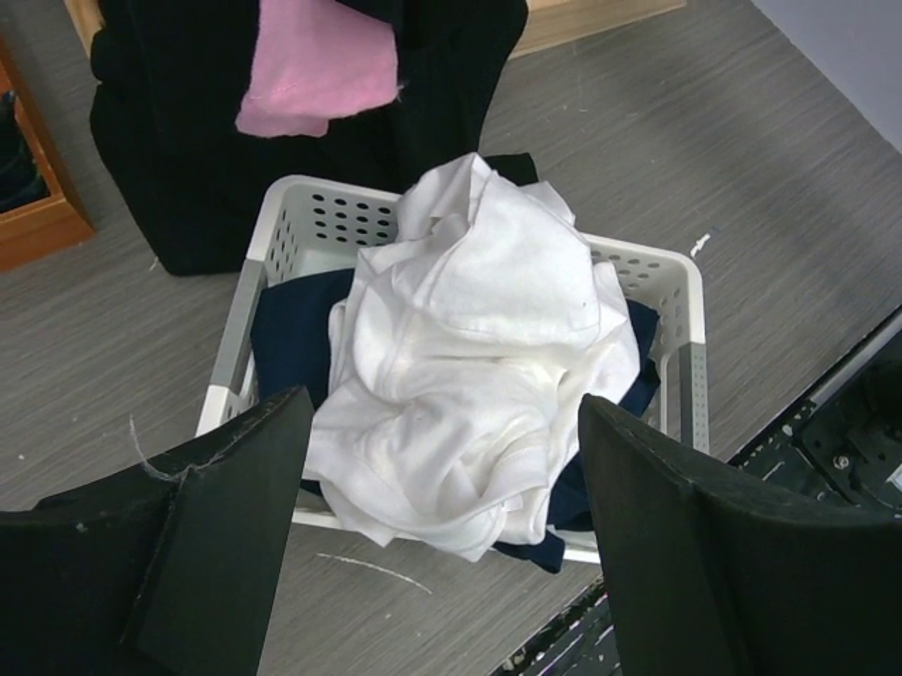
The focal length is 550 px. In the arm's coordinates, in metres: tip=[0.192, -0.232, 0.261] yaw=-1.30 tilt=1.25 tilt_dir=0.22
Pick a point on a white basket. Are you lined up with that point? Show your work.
White basket: at (314, 221)
Going straight down, the gripper lands at: (404, 471)
Error right in the image ≈ -0.065 m
Error up in the image ≈ 0.182 m
Image right, in the arm's axes = (cos(yaw), sin(yaw)) = (cos(-1.30), sin(-1.30)) = (0.267, -0.964)
Image up, in the arm's axes = (-sin(yaw), cos(yaw)) = (0.964, 0.267)
Move = error right * image right + error up * image up = -0.065 * (0.267, -0.964) + 0.182 * (0.964, 0.267) = (0.158, 0.111) m
Target = tip + move = (0.192, -0.232) + (0.158, 0.111) = (0.350, -0.121) m
Length of the move = sqrt(0.158^2 + 0.111^2) = 0.193 m
Lined up (within 0.02 m)? 0.193 >= 0.02, so no
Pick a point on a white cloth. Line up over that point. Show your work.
White cloth: at (474, 331)
Going straight down, the gripper lands at: (404, 471)
Error right in the image ≈ 0.033 m
Error up in the image ≈ 0.070 m
Image right, in the arm's axes = (cos(yaw), sin(yaw)) = (cos(-1.30), sin(-1.30)) = (0.267, -0.964)
Image up, in the arm's axes = (-sin(yaw), cos(yaw)) = (0.964, 0.267)
Move = error right * image right + error up * image up = 0.033 * (0.267, -0.964) + 0.070 * (0.964, 0.267) = (0.076, -0.013) m
Target = tip + move = (0.192, -0.232) + (0.076, -0.013) = (0.268, -0.245) m
Length of the move = sqrt(0.076^2 + (-0.013)^2) = 0.077 m
Lined up before moving (within 0.02 m)? 0.077 >= 0.02, so no
